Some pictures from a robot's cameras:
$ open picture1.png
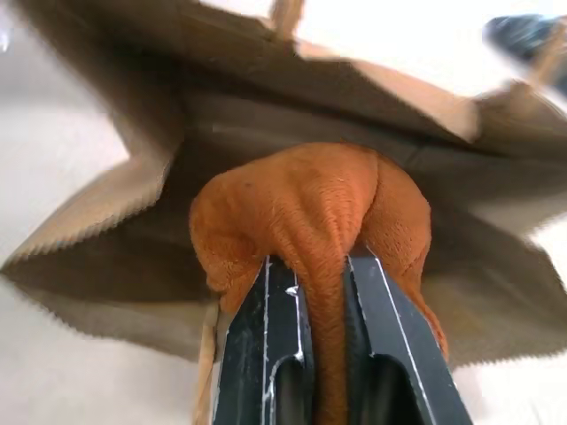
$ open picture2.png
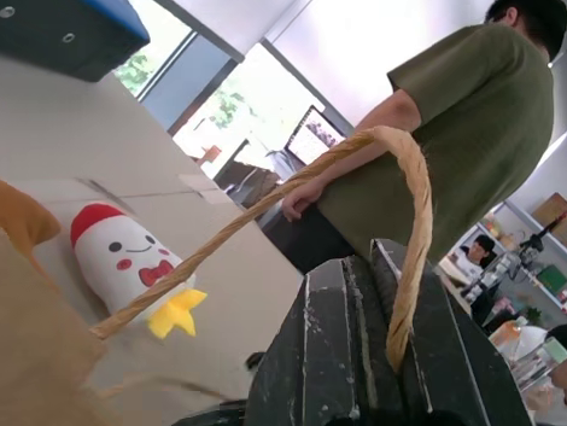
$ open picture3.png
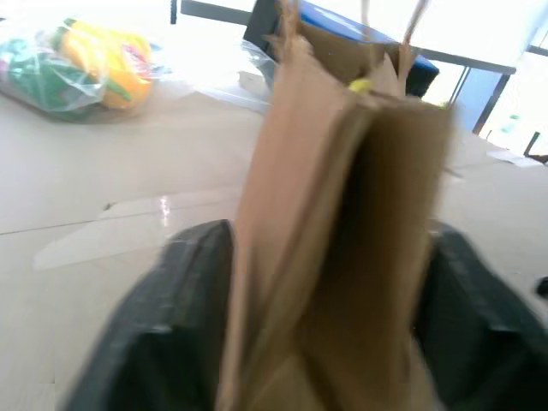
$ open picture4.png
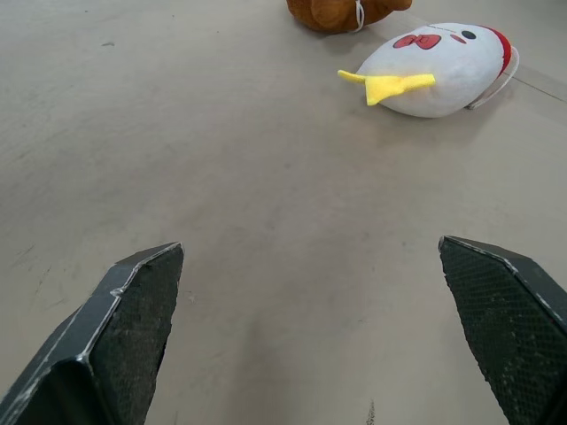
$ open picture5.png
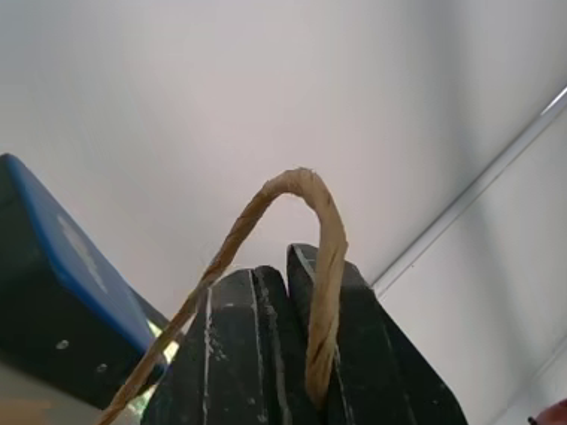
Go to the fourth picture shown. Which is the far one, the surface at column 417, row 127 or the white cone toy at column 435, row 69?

The surface at column 417, row 127

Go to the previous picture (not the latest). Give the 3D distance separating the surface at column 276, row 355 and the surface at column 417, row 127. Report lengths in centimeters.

17.0 cm

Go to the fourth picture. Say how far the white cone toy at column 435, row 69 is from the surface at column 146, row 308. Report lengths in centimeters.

19.5 cm

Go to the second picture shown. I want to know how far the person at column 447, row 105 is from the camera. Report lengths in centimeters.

99.8 cm

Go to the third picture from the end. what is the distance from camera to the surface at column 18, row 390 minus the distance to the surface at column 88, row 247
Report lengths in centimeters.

-7.6 cm

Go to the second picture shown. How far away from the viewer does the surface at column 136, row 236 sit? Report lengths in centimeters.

35.3 cm

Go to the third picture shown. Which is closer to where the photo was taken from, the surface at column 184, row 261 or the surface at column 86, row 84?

The surface at column 184, row 261

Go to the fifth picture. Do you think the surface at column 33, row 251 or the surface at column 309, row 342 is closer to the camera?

The surface at column 309, row 342

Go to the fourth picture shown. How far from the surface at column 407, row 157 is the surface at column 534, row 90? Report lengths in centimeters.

14.1 cm

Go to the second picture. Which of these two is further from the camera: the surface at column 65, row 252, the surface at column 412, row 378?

The surface at column 65, row 252

